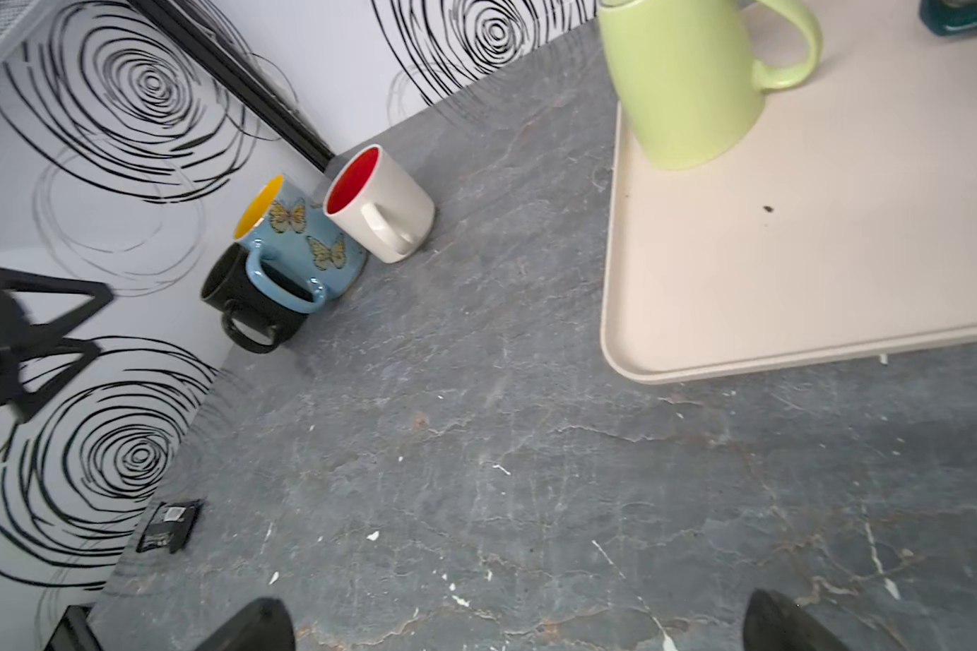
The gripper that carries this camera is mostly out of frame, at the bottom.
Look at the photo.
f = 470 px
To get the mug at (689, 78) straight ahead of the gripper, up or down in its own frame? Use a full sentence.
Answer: For pointing at the mug at (689, 78), the required vertical shift in the gripper's frame is up.
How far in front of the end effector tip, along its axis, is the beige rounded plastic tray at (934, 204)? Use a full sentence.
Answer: The beige rounded plastic tray at (934, 204) lies ahead of the gripper tips, along the gripper axis, by 6.4 inches.
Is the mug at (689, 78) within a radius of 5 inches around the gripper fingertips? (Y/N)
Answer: N
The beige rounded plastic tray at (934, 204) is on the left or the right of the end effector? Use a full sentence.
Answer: For alignment with the beige rounded plastic tray at (934, 204), the direction of travel is right.
